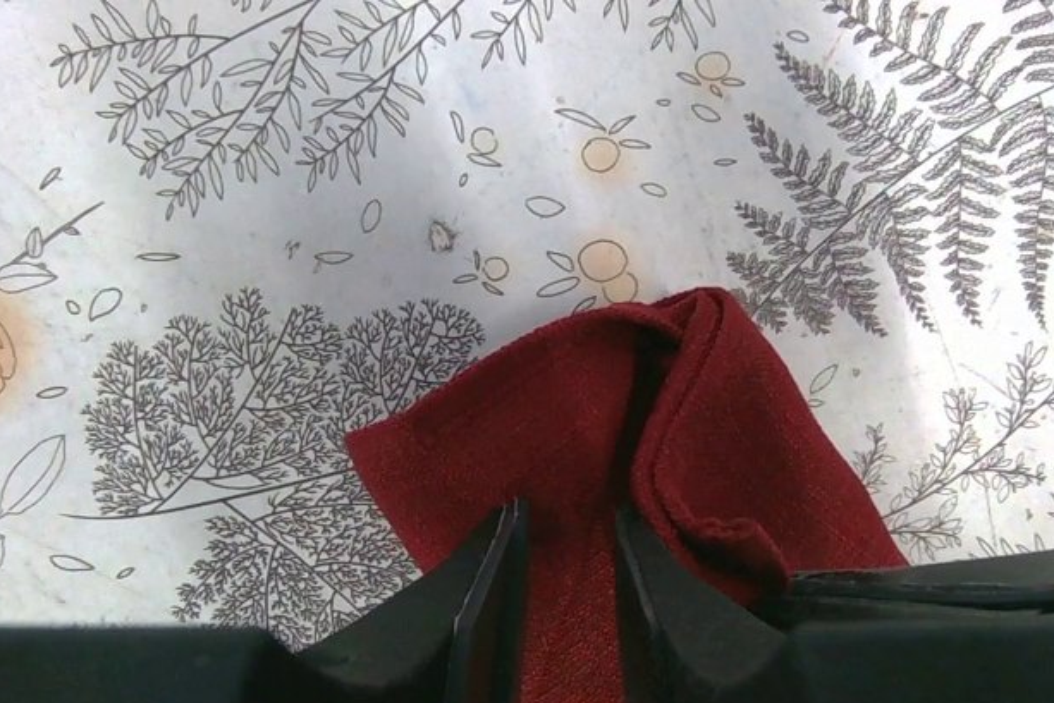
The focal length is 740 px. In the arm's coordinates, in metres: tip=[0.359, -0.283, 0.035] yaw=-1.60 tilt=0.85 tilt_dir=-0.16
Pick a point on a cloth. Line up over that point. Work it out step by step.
Cloth: pixel (637, 404)
Going straight down, the gripper lands at: (562, 507)
Offset right in the picture: about 0.016 m
Offset up in the picture: about 0.021 m
Picture right, in the arm's axes = (cos(yaw), sin(yaw)) = (cos(-1.60), sin(-1.60)) = (-0.029, -1.000)
Picture up, in the arm's axes = (-sin(yaw), cos(yaw)) = (1.000, -0.029)
Move = offset right * picture right + offset up * picture up = 0.016 * (-0.029, -1.000) + 0.021 * (1.000, -0.029) = (0.021, -0.017) m
Goal = tip + move = (0.359, -0.283) + (0.021, -0.017) = (0.380, -0.300) m
Length of the move = sqrt(0.021^2 + (-0.017)^2) = 0.027 m
Lined up to begin with (within 0.02 m)? 0.027 >= 0.02, so no
